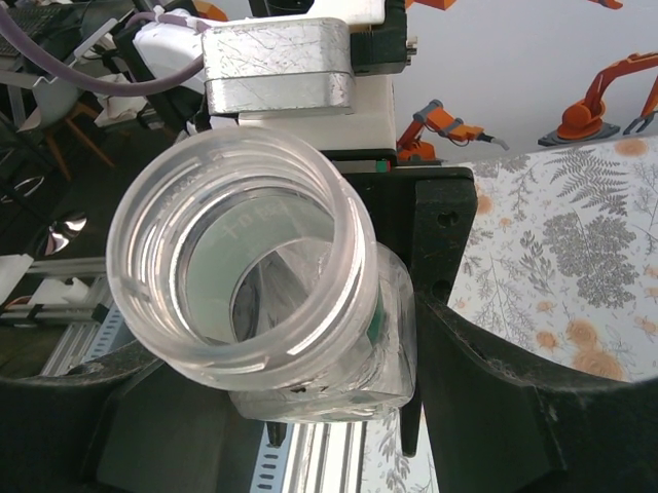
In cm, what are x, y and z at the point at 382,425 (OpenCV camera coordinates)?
(6.1, 21.2, 47.2)

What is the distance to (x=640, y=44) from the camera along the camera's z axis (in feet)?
1.876

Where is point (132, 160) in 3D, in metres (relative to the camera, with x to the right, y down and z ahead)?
(-1.483, -0.628, 2.998)

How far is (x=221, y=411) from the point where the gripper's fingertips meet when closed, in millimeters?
52

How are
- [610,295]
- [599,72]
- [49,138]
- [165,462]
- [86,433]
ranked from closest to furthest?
1. [86,433]
2. [165,462]
3. [610,295]
4. [599,72]
5. [49,138]

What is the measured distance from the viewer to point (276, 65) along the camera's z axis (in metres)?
0.112

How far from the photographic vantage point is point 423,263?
159 millimetres

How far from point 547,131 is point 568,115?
41 millimetres

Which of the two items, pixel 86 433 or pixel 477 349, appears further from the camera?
pixel 477 349

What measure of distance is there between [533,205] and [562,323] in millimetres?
193

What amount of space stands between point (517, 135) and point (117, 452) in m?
0.787

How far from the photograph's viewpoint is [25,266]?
891 mm

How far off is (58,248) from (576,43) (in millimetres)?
2820

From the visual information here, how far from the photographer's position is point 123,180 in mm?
2846

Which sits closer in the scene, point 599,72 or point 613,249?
point 613,249

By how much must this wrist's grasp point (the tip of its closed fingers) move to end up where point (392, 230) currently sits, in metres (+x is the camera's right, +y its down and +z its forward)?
(0.027, -0.025, 0.017)

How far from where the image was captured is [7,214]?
106.28 inches

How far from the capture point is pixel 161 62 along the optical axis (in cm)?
38.7

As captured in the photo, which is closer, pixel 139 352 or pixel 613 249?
pixel 139 352

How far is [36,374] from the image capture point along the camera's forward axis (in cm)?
71.2

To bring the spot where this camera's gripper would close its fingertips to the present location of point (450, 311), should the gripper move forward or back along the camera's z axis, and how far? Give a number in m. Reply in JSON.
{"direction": "back", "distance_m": 0.033}

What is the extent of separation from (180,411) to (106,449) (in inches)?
1.03

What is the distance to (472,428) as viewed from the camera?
8.4cm

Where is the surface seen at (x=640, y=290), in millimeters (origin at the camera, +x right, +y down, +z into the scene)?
(367, 54, 475)

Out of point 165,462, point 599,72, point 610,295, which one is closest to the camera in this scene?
point 165,462

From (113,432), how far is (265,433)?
499mm

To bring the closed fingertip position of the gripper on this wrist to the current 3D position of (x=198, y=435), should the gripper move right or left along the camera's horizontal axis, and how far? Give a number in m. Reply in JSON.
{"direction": "left", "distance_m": 0.031}
